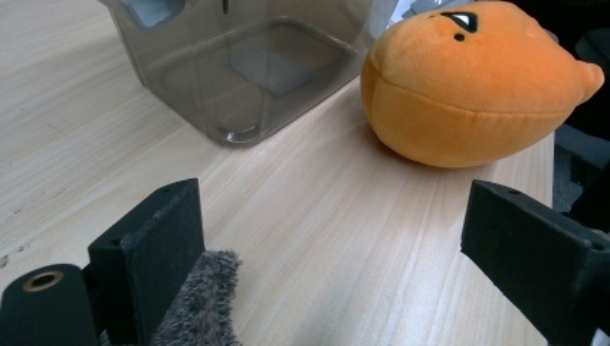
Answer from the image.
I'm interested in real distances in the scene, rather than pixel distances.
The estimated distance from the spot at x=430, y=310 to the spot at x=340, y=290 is 2 inches.
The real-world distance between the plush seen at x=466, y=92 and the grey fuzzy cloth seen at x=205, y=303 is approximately 7 inches.
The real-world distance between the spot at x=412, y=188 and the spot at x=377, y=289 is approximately 3 inches.
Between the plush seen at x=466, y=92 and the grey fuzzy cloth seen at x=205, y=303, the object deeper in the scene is the plush.
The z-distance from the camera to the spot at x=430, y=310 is 7 inches.
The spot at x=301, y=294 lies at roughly 7 inches from the camera.
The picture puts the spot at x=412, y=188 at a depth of 9 inches.
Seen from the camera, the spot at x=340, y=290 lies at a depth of 7 inches.
